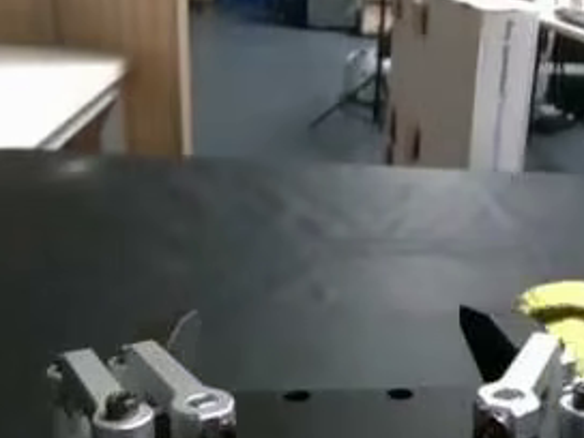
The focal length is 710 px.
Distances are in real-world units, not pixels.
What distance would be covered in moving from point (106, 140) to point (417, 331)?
989mm

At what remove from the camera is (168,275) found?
51.7 cm

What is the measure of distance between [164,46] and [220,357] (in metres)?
0.931

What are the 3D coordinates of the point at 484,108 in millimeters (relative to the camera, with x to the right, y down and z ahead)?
(380, -220, 1374)

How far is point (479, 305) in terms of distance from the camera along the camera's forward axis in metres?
0.499

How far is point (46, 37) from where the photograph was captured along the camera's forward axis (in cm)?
138.6

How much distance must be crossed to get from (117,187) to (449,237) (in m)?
0.304

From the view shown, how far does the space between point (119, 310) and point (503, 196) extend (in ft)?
1.279

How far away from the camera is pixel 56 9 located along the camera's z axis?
53.47 inches

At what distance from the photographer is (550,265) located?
0.557 m

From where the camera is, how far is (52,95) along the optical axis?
100.5 centimetres

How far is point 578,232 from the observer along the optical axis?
61.2 centimetres

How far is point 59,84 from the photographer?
3.525 ft

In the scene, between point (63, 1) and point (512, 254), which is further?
point (63, 1)

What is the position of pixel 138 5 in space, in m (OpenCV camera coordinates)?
(-0.278, -0.387, 1.254)

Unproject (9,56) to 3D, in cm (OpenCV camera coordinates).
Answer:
(-50.0, -28.8, 123.7)

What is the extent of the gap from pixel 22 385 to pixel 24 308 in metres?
0.083

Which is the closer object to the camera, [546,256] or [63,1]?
[546,256]

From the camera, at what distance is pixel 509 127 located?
1390mm

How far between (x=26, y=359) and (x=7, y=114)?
0.578 m
